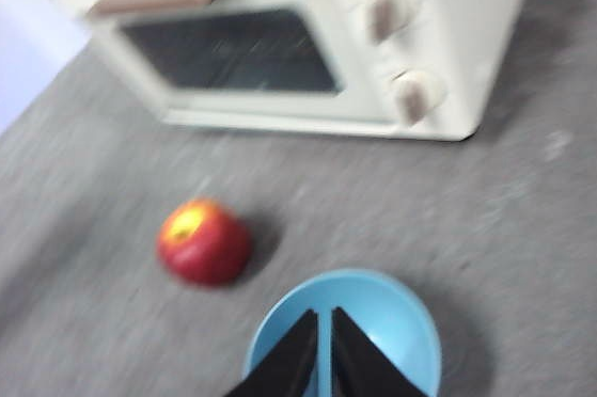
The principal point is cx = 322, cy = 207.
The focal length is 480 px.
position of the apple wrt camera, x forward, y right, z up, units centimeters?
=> [37.5, -9.3, -2.7]
